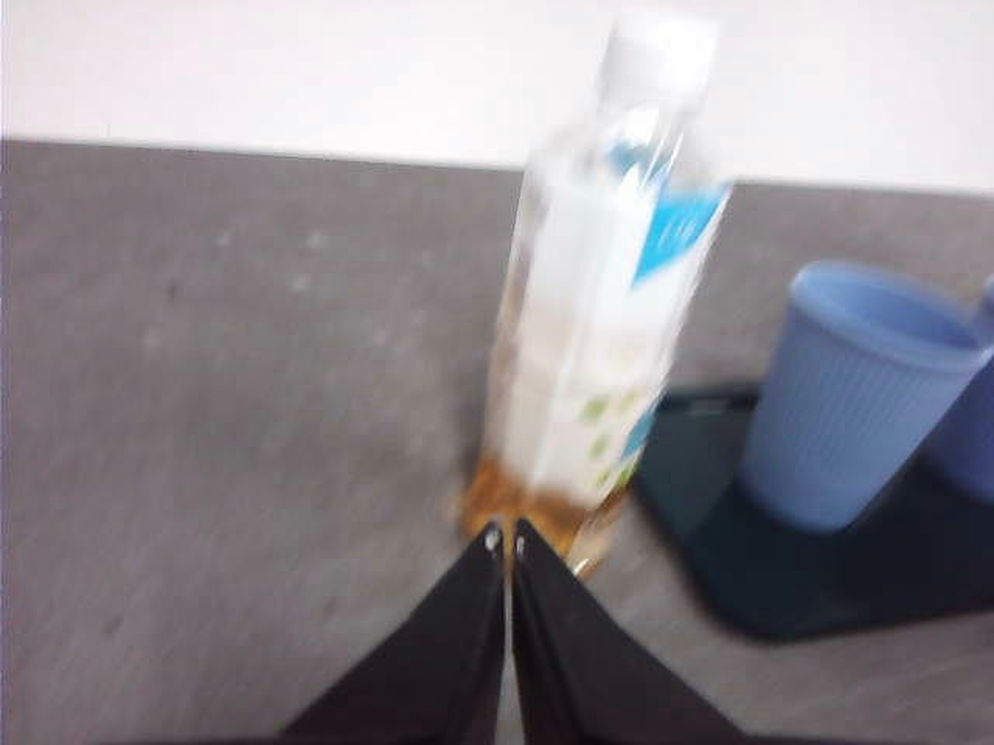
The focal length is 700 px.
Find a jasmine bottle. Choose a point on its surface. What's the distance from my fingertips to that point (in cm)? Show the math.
Where the fingertips would meet: at (514, 542), depth ≈ 12.3 cm
Jasmine bottle: at (598, 311), depth ≈ 21.9 cm
Ahead = object depth - fingertip depth = 21.9 - 12.3 = 9.6 cm
Right of the fingertips ≈ 2.7 cm
Down from the fingertips ≈ -4.9 cm
Distance = √(ahead² + right² + down²) = √(9.6² + 2.7² + (-4.9)²) = 11.1 cm
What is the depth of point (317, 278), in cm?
48.8
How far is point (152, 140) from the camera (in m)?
0.659
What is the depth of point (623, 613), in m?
0.283
